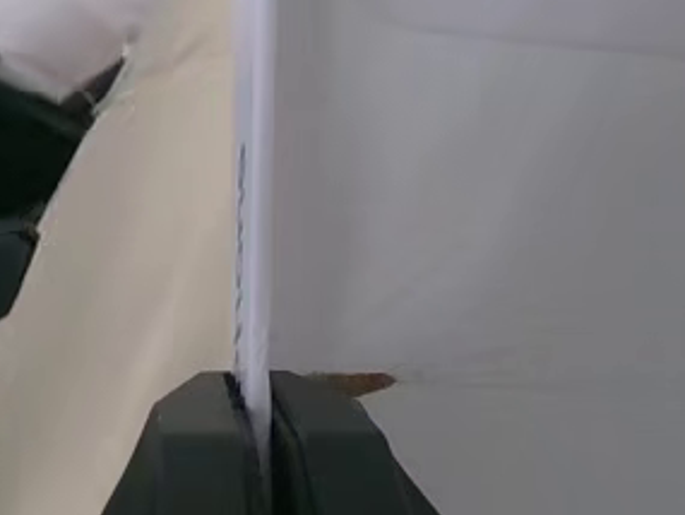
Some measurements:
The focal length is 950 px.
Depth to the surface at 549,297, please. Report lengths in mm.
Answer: Around 128 mm.
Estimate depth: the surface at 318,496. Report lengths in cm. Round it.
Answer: Depth: 7 cm.
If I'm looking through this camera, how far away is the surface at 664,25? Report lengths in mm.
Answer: Estimated at 153 mm.
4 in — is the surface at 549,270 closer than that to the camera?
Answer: Nope.
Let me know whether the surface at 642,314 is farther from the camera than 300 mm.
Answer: Nope.
